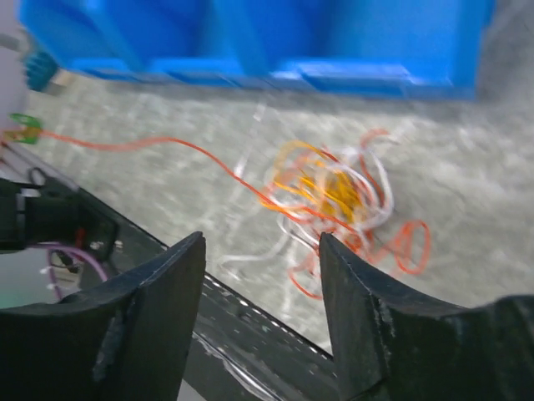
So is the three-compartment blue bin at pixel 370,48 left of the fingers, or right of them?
To line up with the three-compartment blue bin at pixel 370,48, the gripper must shift right.
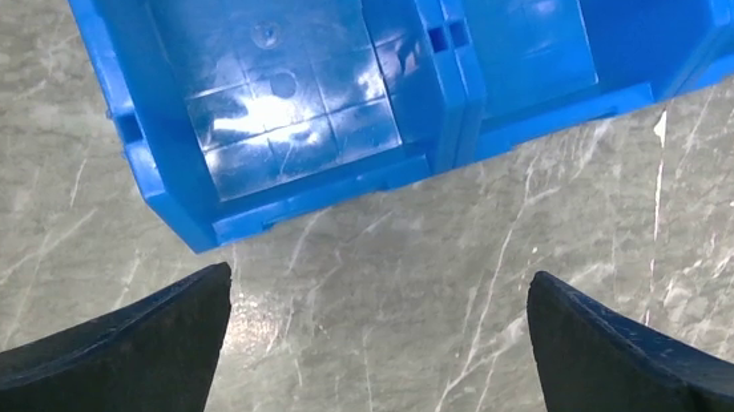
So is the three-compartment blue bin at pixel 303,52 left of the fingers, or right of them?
To line up with the three-compartment blue bin at pixel 303,52, the gripper must shift left.
